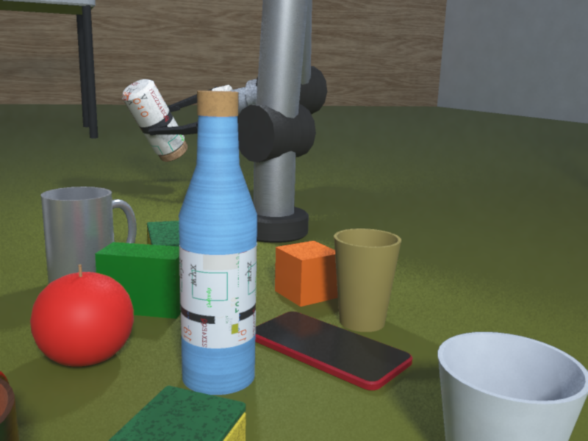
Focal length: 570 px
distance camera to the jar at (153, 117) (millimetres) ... 1017
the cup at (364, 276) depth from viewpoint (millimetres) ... 546
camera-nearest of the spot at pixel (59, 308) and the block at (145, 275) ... spot at pixel (59, 308)
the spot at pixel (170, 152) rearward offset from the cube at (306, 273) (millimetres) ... 447
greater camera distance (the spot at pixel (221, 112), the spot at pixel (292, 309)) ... spot at pixel (292, 309)
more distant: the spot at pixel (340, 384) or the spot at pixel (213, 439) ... spot at pixel (340, 384)
